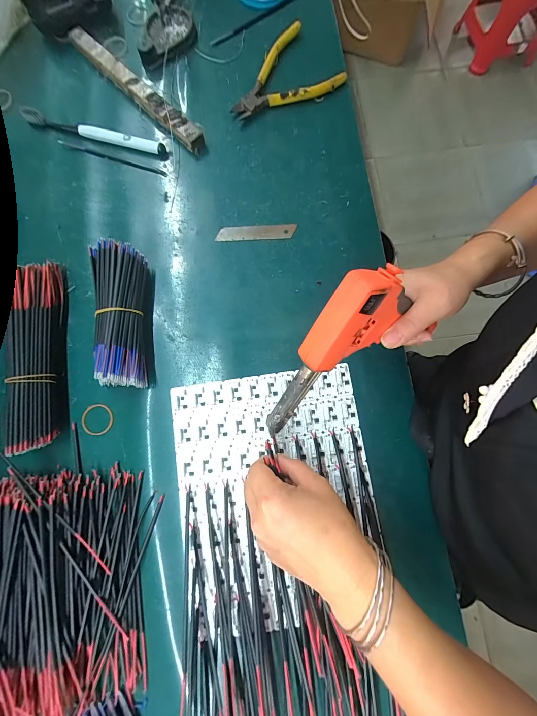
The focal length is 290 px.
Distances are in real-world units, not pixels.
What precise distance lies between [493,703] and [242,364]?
0.298 meters

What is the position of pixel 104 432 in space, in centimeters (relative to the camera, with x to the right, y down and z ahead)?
(-17.8, 8.1, 31.4)

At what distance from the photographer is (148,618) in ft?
0.927

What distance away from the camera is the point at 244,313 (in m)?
0.333

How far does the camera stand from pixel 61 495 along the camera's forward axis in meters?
0.281

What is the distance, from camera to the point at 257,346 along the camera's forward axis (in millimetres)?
327

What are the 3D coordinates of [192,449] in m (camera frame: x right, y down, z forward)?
(-0.081, 0.097, 0.308)

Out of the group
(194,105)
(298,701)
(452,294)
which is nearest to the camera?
(452,294)

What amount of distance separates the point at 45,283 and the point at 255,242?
23.6cm

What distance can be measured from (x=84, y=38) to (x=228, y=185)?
25.3cm

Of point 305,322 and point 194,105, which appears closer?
point 305,322

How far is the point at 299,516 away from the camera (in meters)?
0.214

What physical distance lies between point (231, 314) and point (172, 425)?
0.140 m

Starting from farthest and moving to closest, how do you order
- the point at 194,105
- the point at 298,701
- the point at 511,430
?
the point at 194,105 → the point at 298,701 → the point at 511,430

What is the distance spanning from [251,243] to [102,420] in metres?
0.262

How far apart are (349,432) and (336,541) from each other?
120mm

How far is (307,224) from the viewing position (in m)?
0.353

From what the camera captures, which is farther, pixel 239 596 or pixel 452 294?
pixel 239 596

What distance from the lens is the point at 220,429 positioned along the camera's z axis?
1.019ft

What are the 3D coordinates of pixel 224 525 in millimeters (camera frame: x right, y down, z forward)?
(-45, 170, 294)

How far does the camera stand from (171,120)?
348mm

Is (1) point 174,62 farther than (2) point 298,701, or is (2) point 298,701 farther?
(1) point 174,62

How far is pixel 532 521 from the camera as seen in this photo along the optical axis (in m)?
0.153
